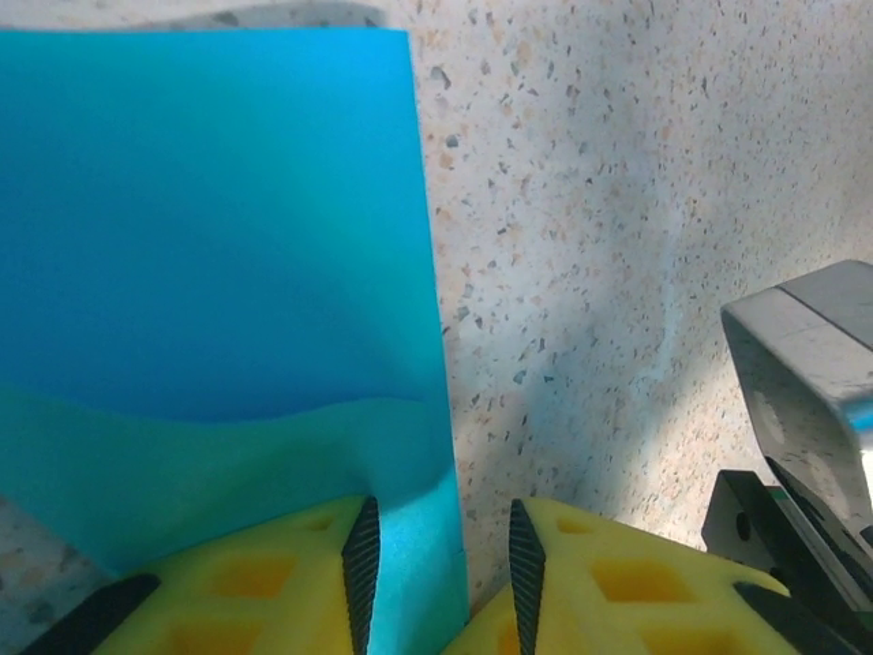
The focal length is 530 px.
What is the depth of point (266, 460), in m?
0.076
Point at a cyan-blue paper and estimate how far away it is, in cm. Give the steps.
Location: (223, 365)
Opposite edges: (233, 32), (233, 530)
Span in the image = 530 - 32 = 498 px
Physical span ≈ 6.5 cm
Depth = focal length · physical span / span in the image = 530 · 6.5 / 498 = 6.9 cm
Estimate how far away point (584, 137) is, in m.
0.121
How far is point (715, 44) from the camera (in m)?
0.159
